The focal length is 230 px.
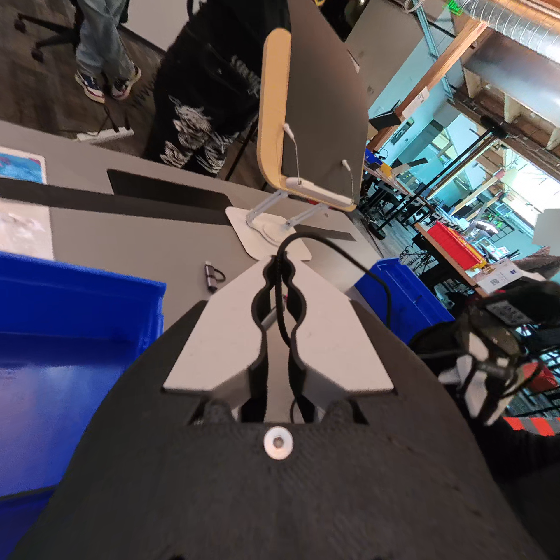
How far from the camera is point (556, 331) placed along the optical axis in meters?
2.76

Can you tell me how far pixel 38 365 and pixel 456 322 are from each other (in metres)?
0.47

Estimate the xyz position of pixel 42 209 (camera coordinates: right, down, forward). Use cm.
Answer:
(-31.6, -9.3, 31.2)

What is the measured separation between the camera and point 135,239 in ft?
1.20

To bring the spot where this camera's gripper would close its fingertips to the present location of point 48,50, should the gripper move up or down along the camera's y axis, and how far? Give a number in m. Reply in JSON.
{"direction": "up", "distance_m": 1.751}

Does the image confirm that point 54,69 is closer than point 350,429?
No

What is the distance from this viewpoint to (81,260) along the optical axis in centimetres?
30.1

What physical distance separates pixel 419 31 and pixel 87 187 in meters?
6.69

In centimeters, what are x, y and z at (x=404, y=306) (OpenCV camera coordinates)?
(32.3, 7.0, 61.1)

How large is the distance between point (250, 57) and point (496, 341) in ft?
2.77

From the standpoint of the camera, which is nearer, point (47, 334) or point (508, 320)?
point (47, 334)

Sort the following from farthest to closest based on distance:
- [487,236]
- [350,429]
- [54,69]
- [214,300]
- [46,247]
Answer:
[487,236] > [54,69] > [46,247] > [214,300] > [350,429]

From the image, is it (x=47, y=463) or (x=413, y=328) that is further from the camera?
(x=413, y=328)

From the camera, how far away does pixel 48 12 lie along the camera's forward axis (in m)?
2.19

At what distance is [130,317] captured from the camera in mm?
245

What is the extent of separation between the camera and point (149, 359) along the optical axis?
71 millimetres

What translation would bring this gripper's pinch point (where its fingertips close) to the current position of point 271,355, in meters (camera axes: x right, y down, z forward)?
(-0.014, 0.137, 0.227)

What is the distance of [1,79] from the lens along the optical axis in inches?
53.50

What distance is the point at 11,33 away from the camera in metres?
1.68

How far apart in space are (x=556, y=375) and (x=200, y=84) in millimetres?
5728

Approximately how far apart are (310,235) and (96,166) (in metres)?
0.42

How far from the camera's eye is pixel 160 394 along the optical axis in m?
0.06

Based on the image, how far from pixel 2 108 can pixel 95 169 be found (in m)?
1.58

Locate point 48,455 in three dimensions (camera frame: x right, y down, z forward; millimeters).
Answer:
(-187, 142, 190)

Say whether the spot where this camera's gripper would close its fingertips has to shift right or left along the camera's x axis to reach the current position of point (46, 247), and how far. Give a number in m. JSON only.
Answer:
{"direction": "left", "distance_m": 0.285}

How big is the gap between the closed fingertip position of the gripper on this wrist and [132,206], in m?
0.38

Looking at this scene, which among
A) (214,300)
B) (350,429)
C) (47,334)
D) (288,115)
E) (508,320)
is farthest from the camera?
(288,115)
